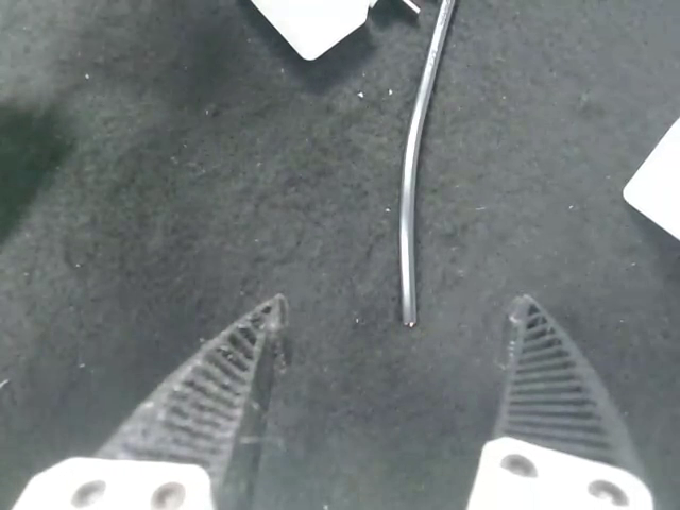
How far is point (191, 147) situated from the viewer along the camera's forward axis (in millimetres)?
165

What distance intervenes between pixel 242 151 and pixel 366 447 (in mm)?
105

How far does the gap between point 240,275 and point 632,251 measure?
0.131 meters

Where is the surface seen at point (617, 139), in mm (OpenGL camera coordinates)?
(99, 38, -168)

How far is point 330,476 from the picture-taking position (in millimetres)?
149

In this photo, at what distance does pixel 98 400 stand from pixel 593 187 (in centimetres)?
17.7

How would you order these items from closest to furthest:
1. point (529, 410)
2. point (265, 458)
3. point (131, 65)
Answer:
point (529, 410), point (265, 458), point (131, 65)

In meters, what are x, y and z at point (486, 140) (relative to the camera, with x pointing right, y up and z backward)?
(0.053, 0.037, -0.168)

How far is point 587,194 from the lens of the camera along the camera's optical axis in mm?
165

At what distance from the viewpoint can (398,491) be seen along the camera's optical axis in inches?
5.84

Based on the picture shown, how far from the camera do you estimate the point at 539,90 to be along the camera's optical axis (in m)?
0.171

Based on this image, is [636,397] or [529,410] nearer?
[529,410]

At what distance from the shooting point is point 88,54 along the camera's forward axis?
6.69 inches

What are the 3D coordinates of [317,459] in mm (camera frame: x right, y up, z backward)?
(-5, -65, -150)

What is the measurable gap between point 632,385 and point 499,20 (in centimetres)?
13.3

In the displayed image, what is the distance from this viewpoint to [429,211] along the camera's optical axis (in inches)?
6.42

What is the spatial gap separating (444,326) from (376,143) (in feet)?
0.216

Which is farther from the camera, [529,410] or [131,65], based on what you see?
[131,65]

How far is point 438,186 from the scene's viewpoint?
16.5 centimetres

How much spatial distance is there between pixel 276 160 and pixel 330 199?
23mm

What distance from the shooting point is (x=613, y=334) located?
0.157 metres

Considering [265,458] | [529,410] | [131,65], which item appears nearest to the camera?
[529,410]
